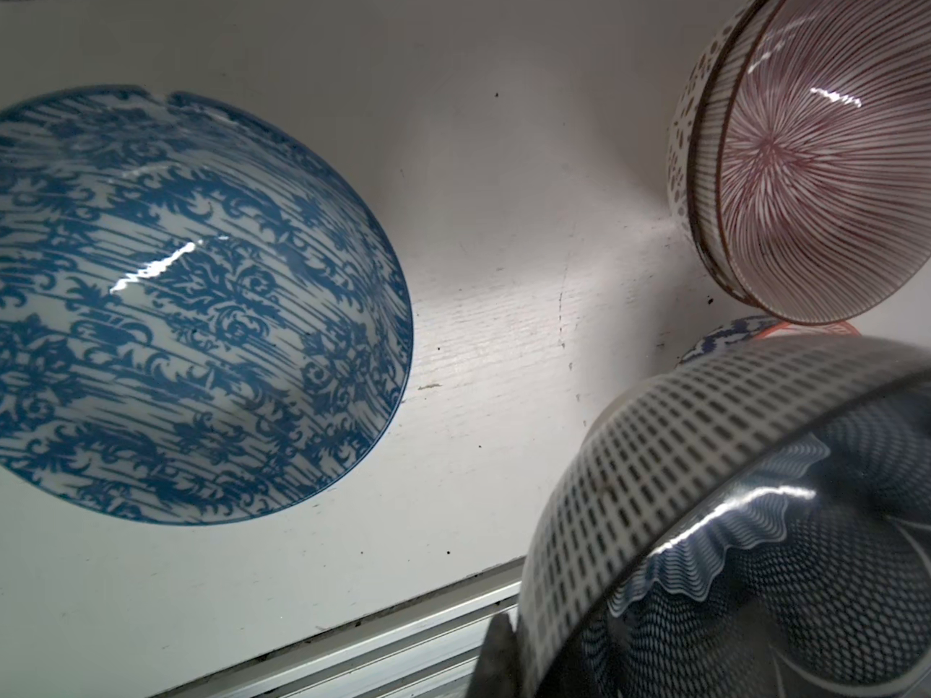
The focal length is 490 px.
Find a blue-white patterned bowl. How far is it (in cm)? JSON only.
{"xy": [152, 300], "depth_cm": 16.7}
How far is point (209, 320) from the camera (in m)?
0.177
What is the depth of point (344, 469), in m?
0.163
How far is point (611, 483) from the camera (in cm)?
7.3
